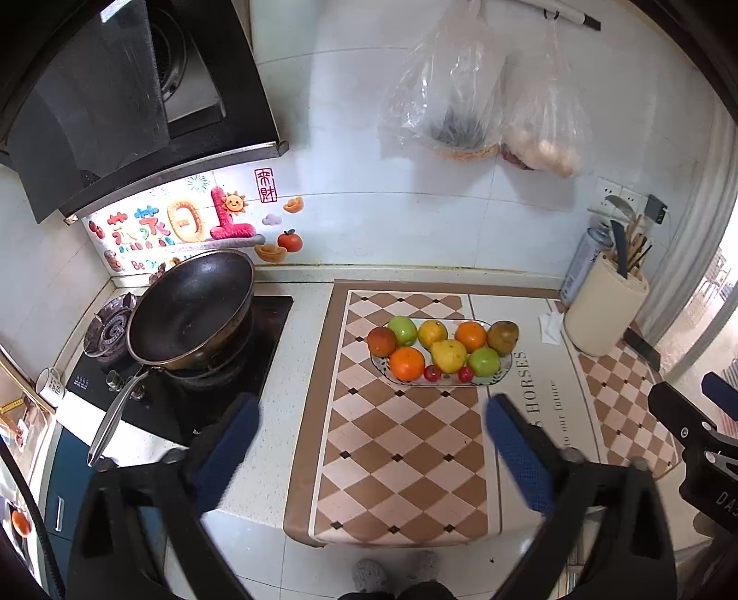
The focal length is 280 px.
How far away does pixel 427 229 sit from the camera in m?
0.600

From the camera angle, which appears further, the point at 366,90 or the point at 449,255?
the point at 449,255

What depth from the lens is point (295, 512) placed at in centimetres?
34.4

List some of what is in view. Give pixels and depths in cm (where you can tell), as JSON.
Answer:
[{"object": "cream utensil holder", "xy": [605, 307], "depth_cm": 43.8}, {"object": "yellow pear", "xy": [448, 355], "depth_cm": 47.0}, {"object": "black wok", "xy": [192, 309], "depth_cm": 55.9}, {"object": "brown pear", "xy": [502, 336], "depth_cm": 47.4}, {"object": "oblong glass plate", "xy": [506, 367]}]

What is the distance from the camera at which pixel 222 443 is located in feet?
0.257

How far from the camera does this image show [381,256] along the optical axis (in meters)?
0.663

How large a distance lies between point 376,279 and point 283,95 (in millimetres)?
479

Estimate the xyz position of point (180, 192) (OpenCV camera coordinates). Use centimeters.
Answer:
(-46.9, -29.6, 53.2)

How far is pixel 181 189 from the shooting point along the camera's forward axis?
1.723 ft

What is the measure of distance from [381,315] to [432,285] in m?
0.162

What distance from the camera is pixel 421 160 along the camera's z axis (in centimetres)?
48.3

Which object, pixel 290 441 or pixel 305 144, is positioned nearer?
pixel 290 441

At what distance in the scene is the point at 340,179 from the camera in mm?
525

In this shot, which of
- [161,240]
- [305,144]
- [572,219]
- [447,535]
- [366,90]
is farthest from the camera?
[161,240]

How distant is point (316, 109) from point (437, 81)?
9.47 inches

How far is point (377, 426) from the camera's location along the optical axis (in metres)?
0.449

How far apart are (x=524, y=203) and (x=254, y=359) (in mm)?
667

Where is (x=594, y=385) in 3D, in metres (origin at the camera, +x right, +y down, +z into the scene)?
(0.489, 0.157, 0.463)
